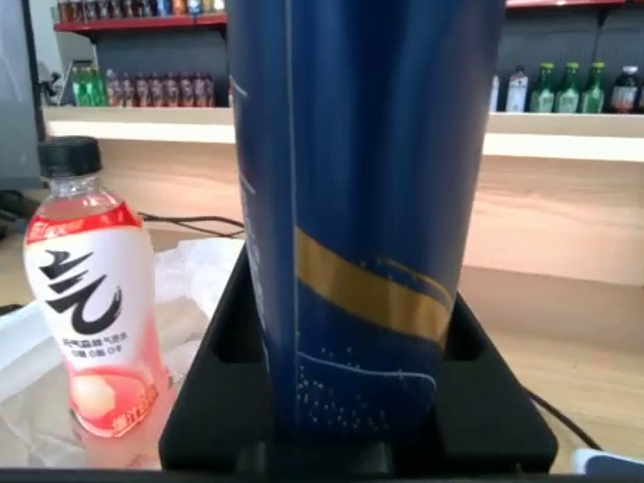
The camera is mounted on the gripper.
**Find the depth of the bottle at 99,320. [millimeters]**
The camera is 202mm from the bottle at 99,320.

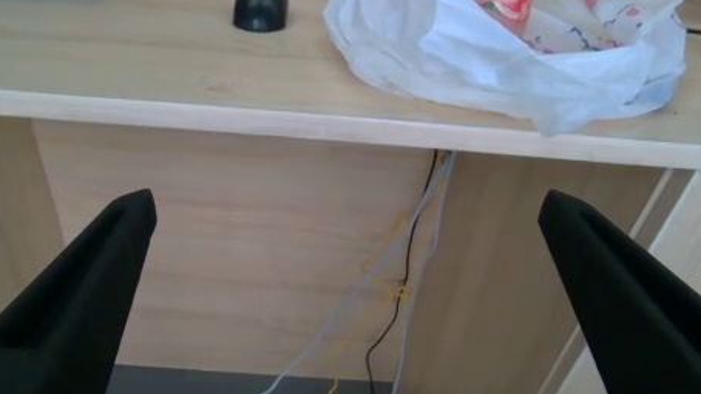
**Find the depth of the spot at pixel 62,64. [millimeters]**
The camera is 358mm from the spot at pixel 62,64.

